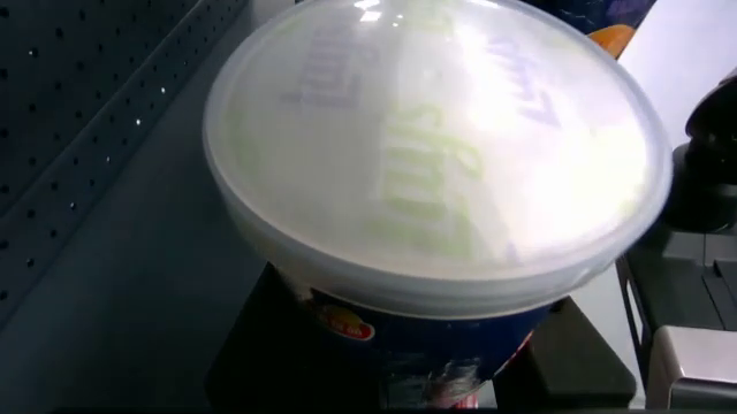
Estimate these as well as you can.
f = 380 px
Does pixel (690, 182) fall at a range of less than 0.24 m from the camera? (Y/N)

N

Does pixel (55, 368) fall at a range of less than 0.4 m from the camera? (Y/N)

Y

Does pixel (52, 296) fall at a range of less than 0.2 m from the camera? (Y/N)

N

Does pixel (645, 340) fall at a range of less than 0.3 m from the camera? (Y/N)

N

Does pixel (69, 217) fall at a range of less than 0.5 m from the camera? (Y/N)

Y

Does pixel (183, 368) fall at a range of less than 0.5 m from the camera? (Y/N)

Y

